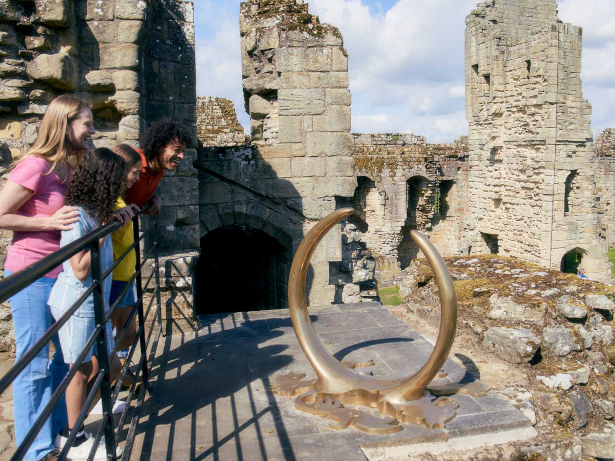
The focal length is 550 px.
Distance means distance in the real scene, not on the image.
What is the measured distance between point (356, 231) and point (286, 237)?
164 centimetres

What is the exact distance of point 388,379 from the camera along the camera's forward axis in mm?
3277

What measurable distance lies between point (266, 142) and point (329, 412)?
4054mm

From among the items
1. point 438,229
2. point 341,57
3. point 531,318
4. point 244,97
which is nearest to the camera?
point 531,318

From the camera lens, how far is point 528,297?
453 centimetres

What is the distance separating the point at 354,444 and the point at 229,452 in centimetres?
63

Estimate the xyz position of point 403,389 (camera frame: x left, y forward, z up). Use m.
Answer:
(-0.55, 3.06, -0.90)

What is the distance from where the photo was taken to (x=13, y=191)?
248 centimetres

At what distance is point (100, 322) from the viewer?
229 cm

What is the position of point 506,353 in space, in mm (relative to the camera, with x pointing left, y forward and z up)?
(-1442, 3871, -892)

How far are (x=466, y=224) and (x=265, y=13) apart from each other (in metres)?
15.3

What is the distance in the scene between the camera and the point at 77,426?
6.18 ft

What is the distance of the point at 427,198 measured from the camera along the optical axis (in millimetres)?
19720

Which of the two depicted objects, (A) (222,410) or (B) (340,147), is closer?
(A) (222,410)

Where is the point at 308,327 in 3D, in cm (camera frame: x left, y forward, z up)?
(-1, 351, -62)

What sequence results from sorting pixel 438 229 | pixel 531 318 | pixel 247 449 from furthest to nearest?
pixel 438 229 > pixel 531 318 > pixel 247 449

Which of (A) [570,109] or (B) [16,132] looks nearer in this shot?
(B) [16,132]

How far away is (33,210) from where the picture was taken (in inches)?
104

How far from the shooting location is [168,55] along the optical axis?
5435 mm

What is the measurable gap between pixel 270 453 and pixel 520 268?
365 centimetres

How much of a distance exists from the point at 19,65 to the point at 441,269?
3.39 metres

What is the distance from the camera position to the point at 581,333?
4.29 meters
